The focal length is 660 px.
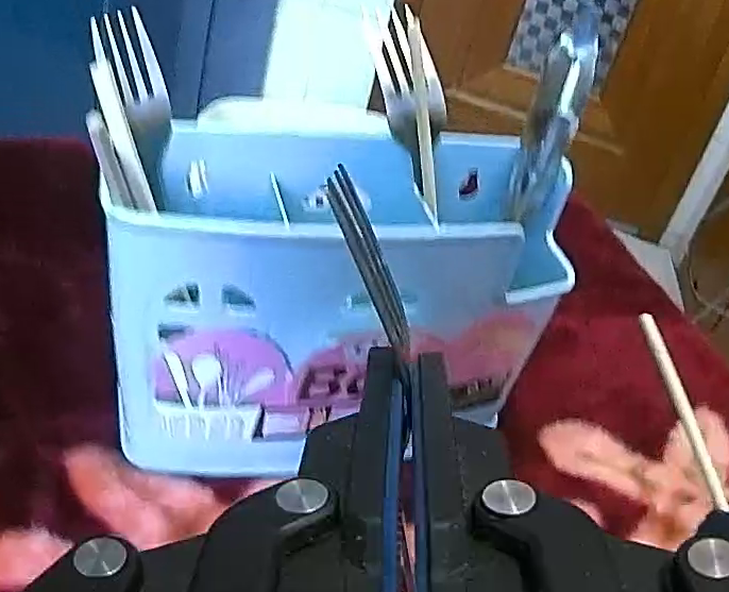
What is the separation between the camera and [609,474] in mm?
324

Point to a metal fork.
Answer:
[371,266]

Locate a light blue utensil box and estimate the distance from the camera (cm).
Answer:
(334, 314), 23.0 cm

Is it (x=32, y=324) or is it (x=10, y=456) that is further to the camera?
(x=32, y=324)

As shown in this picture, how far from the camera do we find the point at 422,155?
261 millimetres

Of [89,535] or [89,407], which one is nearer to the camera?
[89,535]

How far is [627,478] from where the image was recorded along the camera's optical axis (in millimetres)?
323

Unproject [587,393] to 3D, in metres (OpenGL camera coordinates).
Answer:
(0.132, -0.061, -0.374)

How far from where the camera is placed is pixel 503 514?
0.080 meters

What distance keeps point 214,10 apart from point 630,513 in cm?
122.5

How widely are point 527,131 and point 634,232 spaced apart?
1.563m

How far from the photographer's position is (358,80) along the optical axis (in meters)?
1.653

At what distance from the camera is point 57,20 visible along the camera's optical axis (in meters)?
0.749

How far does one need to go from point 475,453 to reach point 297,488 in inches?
1.08

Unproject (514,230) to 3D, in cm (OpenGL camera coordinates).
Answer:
(5.5, 2.3, -23.2)

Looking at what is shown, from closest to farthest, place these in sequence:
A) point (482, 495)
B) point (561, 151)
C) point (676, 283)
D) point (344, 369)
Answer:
point (482, 495) → point (344, 369) → point (561, 151) → point (676, 283)

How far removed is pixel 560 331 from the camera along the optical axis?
41.4 cm

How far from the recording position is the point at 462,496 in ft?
0.284

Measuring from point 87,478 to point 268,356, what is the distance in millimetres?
108
